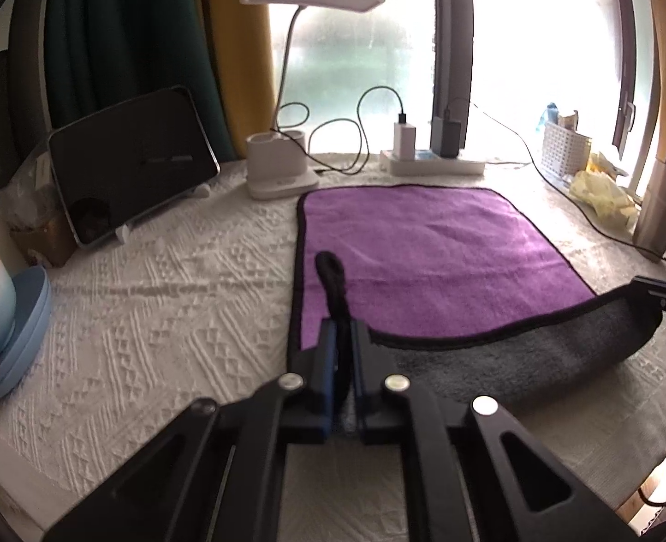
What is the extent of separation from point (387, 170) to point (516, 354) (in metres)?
0.37

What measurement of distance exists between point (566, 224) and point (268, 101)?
50.9 centimetres

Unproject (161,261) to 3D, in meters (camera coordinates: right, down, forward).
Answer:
(-0.185, -0.008, 0.266)

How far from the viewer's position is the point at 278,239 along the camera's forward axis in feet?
0.96

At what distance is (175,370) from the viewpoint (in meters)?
0.17

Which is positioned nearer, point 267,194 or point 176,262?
point 176,262

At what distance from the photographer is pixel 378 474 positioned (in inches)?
4.81

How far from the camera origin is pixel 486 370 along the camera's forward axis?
14.5 centimetres

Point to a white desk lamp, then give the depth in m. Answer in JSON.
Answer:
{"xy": [278, 167], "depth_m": 0.392}

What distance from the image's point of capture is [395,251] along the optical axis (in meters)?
0.27

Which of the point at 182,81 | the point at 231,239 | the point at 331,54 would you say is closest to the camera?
the point at 231,239

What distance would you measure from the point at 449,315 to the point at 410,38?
0.61 metres

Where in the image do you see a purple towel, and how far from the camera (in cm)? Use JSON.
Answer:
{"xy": [426, 255], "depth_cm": 26.1}

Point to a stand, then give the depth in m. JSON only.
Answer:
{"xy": [122, 233], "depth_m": 0.293}

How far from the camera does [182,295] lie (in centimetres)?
22.9

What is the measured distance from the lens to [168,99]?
1.074 feet

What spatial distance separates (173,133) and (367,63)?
42.1 cm

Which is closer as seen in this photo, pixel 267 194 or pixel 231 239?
pixel 231 239

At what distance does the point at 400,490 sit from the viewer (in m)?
0.11

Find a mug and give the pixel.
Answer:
(1, 319)

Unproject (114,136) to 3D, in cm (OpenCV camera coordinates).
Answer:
(-31.2, -18.5, 27.9)
